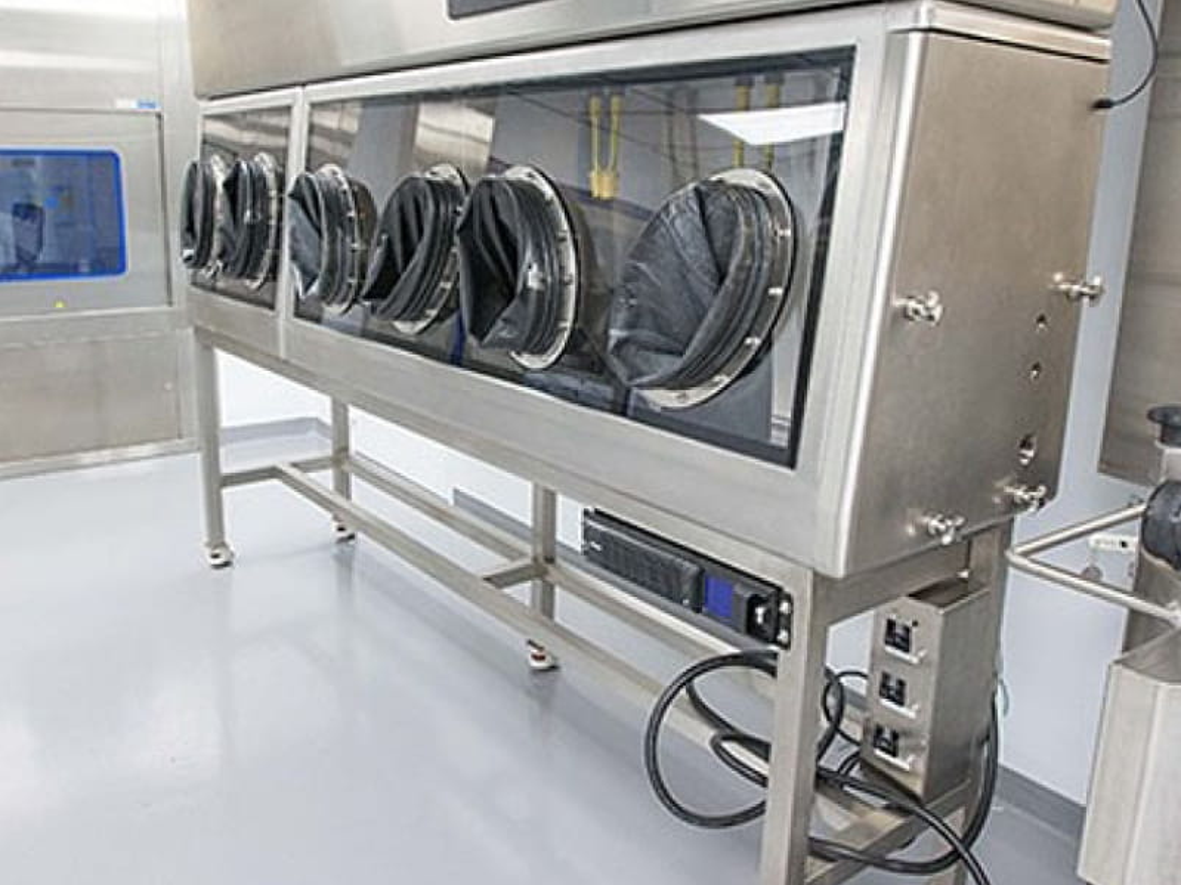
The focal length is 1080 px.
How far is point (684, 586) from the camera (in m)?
1.80
